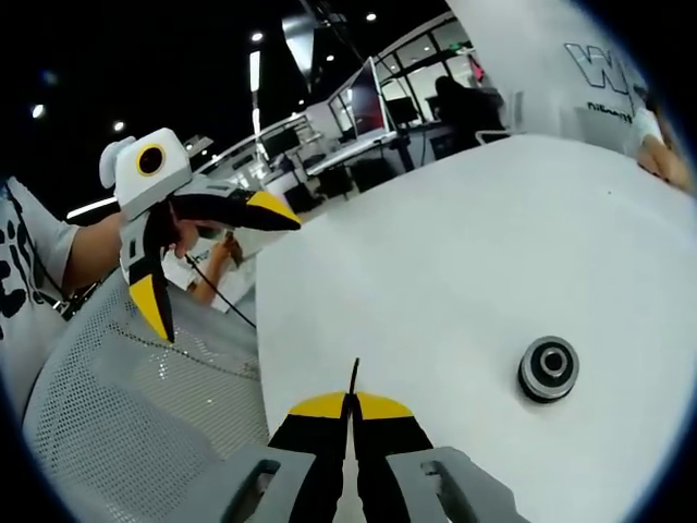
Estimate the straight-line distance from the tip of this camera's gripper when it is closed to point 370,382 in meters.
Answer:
0.035

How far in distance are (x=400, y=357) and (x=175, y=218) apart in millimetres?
244

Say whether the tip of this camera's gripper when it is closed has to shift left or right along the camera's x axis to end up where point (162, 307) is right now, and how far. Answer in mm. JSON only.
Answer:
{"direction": "left", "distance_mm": 112}

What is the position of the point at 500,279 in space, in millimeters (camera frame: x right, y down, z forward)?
(137, 1, 179)

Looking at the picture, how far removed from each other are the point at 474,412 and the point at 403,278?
0.499ft

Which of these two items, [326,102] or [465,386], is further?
[326,102]

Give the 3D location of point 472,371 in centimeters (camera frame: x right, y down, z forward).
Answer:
(8.1, 6.2, 13.0)

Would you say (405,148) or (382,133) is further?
(405,148)

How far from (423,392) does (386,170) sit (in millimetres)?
2352

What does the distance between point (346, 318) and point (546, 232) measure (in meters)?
0.252

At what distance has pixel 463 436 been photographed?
99mm

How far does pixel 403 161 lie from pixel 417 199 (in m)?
0.383

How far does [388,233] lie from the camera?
0.327 m

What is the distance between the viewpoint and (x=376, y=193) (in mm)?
512

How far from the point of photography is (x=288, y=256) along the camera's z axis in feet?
1.331

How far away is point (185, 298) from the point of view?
0.718 feet

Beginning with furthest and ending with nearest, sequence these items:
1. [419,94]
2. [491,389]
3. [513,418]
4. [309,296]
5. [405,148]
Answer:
[419,94] → [405,148] → [309,296] → [491,389] → [513,418]

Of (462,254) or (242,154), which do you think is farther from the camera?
(242,154)

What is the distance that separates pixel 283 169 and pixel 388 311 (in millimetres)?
3820

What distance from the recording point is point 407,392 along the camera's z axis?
138mm

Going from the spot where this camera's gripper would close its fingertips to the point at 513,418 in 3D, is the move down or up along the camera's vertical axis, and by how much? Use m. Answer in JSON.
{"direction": "down", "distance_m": 0.021}

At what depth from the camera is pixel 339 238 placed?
1.249 feet

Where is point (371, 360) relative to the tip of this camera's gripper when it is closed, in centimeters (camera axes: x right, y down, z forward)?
(1.3, 0.2, 4.6)

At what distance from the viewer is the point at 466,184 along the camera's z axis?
37.3 centimetres

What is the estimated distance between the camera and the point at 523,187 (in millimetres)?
290

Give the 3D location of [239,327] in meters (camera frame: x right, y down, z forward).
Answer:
(-0.142, 0.063, 0.264)

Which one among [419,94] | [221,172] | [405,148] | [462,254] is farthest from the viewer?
[221,172]
